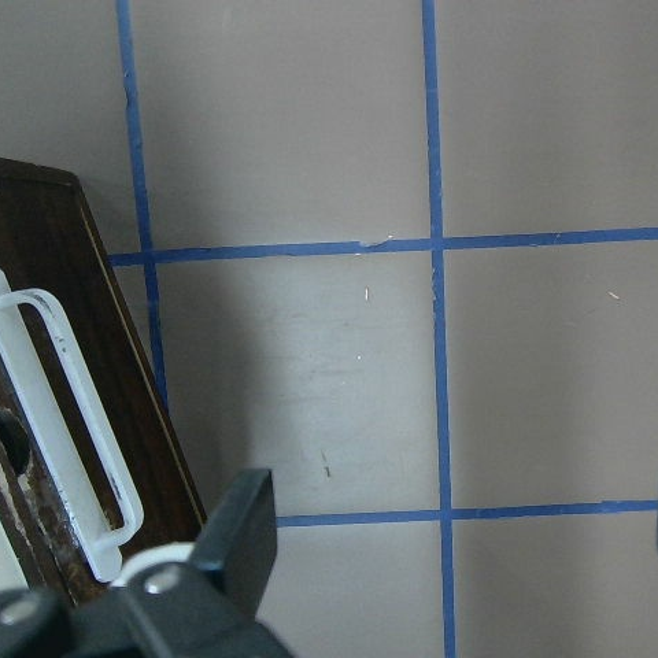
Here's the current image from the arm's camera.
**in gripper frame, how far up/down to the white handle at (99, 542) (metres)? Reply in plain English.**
The gripper's vertical error to the white handle at (99, 542), expressed in its own frame, is 0.135 metres down.

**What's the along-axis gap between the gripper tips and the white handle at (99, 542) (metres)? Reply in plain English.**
Measured along the approach axis, the fingertips are short of the white handle at (99, 542) by 0.197 metres.

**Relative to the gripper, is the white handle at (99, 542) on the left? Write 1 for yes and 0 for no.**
1

